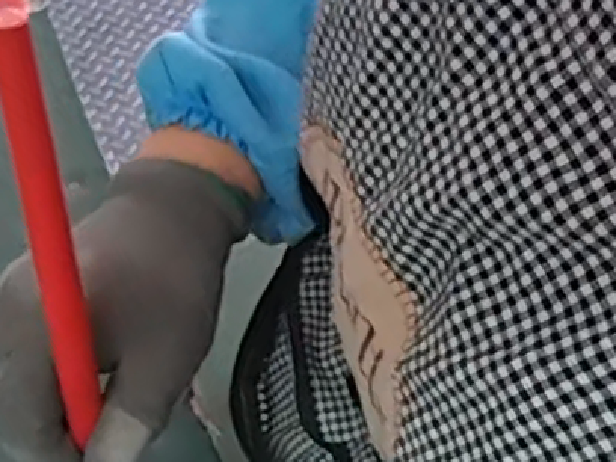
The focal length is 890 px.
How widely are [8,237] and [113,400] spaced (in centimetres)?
28.0

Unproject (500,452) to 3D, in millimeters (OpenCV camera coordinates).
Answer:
(43, 50, 203)

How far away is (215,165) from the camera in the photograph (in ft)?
1.200

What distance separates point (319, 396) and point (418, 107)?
0.176 metres

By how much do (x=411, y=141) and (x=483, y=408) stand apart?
0.231ft

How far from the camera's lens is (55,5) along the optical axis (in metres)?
1.983

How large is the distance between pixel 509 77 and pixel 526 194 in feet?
0.087

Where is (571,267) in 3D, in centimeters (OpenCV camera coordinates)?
(5.5, 0.8, 19.2)

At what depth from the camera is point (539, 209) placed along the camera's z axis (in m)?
0.191

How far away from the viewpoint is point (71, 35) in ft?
6.402

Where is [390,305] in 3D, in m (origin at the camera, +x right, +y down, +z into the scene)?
(0.023, 0.021, 0.249)

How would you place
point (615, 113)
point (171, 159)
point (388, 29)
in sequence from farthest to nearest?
point (171, 159) → point (388, 29) → point (615, 113)

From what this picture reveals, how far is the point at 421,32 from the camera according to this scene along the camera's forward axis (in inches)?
8.92

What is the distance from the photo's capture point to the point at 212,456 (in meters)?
0.478

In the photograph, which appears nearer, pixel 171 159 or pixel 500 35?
pixel 500 35

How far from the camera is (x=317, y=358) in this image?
378 millimetres

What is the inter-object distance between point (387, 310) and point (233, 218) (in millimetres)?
124

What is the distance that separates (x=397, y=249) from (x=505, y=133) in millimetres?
47

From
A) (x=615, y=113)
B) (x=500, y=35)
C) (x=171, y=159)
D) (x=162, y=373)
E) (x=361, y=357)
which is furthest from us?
(x=171, y=159)

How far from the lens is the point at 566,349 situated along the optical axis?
18.7 centimetres

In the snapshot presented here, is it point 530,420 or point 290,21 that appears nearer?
point 530,420

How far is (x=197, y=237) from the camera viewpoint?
34.7 cm
